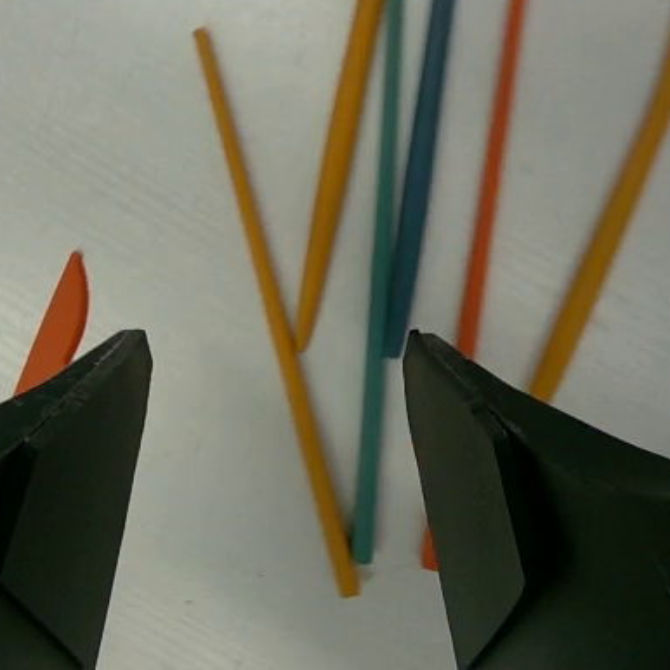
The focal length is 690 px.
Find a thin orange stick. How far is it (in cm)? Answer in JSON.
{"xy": [282, 332], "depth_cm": 21.5}
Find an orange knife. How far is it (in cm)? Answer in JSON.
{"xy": [662, 98], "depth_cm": 19.6}
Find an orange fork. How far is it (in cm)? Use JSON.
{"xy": [353, 98], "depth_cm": 20.2}
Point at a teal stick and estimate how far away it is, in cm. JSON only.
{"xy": [379, 273], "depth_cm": 21.0}
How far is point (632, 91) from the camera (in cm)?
19.6
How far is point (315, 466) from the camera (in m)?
0.22
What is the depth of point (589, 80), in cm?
19.7
